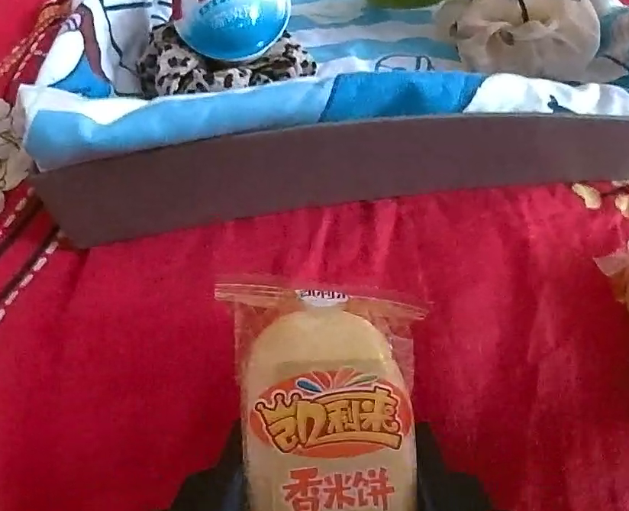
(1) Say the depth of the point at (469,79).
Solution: 0.152 m
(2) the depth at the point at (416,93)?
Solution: 0.147 m
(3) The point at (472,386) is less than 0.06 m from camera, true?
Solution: No
